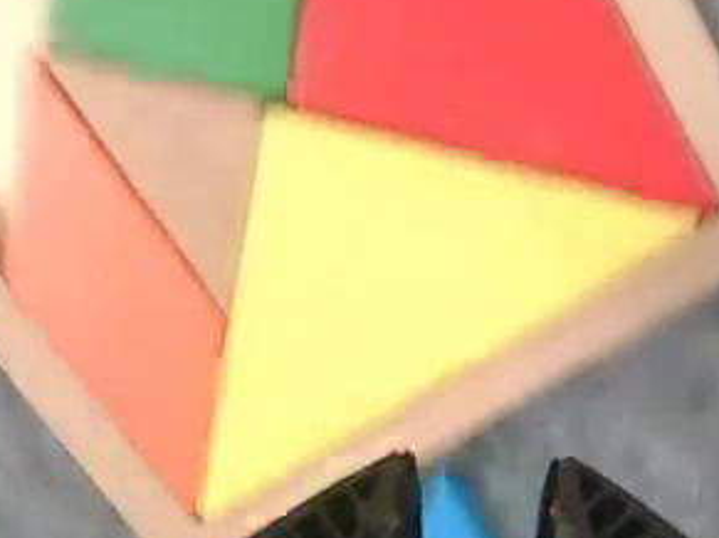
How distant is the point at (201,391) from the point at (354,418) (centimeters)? It comes to 2.5 cm.
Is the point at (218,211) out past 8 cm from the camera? Yes
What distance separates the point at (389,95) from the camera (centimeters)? Maybe 17.1 cm.
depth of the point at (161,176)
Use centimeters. That's 17.9 cm.
